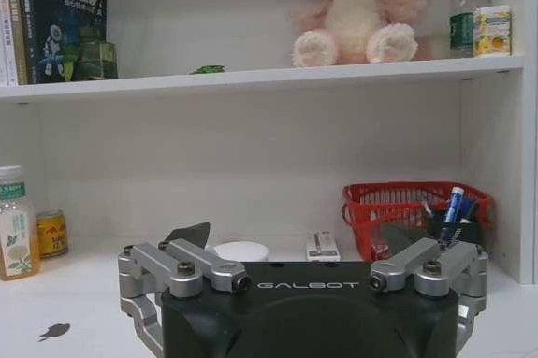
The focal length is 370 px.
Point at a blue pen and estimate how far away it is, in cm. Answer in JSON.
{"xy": [452, 202], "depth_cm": 58.4}
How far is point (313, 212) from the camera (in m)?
0.83
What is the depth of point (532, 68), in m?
0.53
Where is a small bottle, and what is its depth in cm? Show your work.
Location: (15, 223)
Endpoints: (11, 166), (20, 277)
Apparent size = √((20 - 11)² + (277 - 166)²) = 111 px
Physical size ≈ 20.3 cm
Distance = focal length · physical size / apparent size = 370 · 20.3 / 111 = 67.7 cm
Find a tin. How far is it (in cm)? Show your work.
Location: (50, 233)
Endpoints: (49, 211), (55, 256)
Apparent size = √((55 - 49)² + (256 - 211)²) = 45 px
Physical size ≈ 9.2 cm
Distance = focal length · physical size / apparent size = 370 · 9.2 / 45 = 75.6 cm
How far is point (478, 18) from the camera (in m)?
0.57
